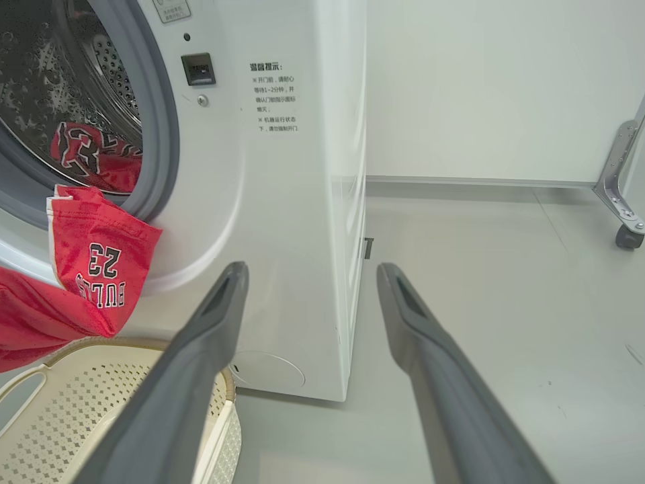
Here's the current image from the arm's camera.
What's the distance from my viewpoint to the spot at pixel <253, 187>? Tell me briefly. Approximately 259mm.
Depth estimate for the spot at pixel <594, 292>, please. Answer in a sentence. It's 636mm away.
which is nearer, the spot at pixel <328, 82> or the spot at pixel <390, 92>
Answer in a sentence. That would be the spot at pixel <328, 82>.
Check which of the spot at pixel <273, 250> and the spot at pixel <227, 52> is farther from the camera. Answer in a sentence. The more distant is the spot at pixel <273, 250>.
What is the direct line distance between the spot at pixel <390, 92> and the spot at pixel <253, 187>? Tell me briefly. About 602mm.
